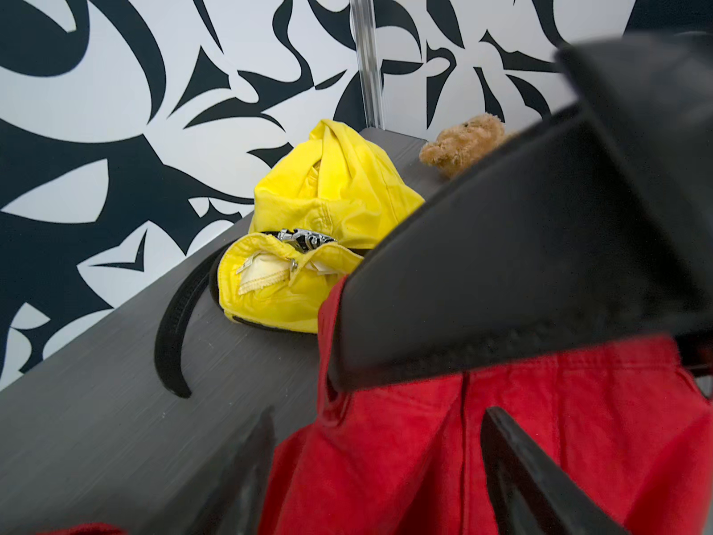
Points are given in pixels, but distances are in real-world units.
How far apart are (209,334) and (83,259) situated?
217 mm

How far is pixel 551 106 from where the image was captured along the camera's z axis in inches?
20.47

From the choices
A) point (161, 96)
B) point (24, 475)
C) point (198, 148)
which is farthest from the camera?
point (198, 148)

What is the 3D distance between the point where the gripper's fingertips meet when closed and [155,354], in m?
0.38

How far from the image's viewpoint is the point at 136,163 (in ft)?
1.48

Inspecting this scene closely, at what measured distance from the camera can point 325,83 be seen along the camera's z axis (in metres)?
0.64

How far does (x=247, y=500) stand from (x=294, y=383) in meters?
0.28

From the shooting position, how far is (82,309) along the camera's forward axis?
46.6 centimetres

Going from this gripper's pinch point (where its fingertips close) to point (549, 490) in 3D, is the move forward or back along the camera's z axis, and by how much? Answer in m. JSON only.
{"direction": "back", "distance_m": 0.039}

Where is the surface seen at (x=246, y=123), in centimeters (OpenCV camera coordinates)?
(-19.8, -24.7, 54.8)

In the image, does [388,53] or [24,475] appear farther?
[388,53]

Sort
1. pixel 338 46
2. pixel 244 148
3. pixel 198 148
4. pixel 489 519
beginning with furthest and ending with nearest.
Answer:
1. pixel 338 46
2. pixel 244 148
3. pixel 198 148
4. pixel 489 519

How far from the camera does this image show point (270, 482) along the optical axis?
9.0 centimetres

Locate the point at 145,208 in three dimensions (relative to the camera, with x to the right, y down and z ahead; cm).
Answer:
(-32.6, -8.7, 48.2)

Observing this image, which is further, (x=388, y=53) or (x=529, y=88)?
(x=388, y=53)

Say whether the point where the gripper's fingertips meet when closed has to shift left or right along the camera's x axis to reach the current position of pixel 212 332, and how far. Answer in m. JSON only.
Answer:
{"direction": "left", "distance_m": 0.196}

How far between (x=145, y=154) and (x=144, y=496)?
407 millimetres

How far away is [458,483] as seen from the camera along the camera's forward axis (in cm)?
18.3

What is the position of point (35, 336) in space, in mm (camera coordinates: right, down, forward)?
(-438, 88, 437)

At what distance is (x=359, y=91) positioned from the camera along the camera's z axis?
28.57 inches

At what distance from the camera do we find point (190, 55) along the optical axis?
0.45m

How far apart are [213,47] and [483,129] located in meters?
0.44

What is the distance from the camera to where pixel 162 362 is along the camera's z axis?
383mm

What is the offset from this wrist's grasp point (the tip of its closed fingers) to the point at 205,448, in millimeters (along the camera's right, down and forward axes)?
(-157, 124, 220)

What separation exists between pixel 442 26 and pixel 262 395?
662 mm

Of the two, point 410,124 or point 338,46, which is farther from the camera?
point 410,124

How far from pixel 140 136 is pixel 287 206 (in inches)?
9.36
